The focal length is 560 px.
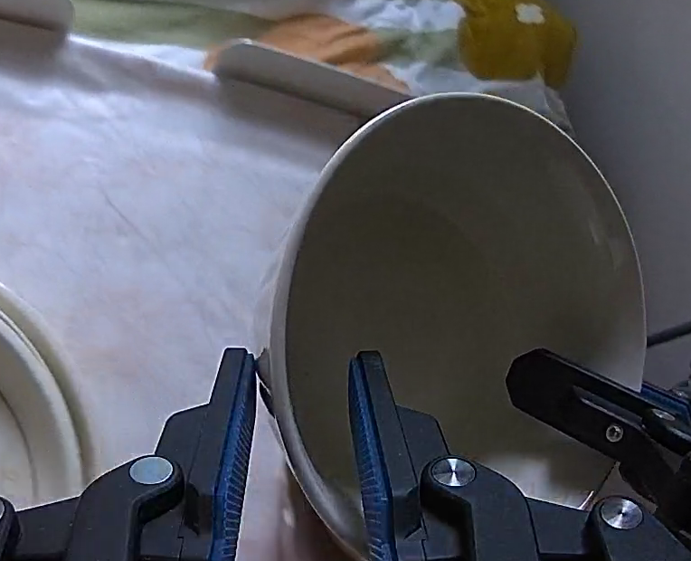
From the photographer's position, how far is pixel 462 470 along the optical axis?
0.08 metres

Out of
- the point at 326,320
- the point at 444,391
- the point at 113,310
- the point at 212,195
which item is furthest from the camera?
the point at 212,195

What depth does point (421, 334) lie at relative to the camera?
16.8cm

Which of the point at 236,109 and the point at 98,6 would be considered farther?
the point at 98,6

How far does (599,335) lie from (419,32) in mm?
740

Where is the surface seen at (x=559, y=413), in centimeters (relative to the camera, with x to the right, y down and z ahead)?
(5.8, 3.7, 14.1)

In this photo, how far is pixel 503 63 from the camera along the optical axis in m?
0.80

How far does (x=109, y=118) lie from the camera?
12.39 inches

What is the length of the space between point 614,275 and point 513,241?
3.3 centimetres

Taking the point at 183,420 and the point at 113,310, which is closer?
the point at 183,420

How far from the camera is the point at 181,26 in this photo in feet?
1.97

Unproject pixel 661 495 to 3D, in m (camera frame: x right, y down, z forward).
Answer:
(0.069, 0.048, 0.100)

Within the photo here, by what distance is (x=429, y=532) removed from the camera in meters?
0.07

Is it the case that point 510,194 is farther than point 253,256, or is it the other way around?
point 253,256

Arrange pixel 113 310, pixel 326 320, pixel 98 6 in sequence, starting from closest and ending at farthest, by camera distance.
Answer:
pixel 326 320
pixel 113 310
pixel 98 6

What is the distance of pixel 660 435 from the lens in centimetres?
11.4

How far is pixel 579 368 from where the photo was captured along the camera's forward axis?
0.463ft

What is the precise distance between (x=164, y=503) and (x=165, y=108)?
0.31 metres

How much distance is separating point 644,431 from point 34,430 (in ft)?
0.74

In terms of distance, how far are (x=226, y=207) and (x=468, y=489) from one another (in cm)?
28.5

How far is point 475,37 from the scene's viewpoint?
2.638ft

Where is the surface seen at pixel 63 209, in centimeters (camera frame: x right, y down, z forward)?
(-15.7, -3.7, 28.1)

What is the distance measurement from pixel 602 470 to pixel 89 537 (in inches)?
5.28
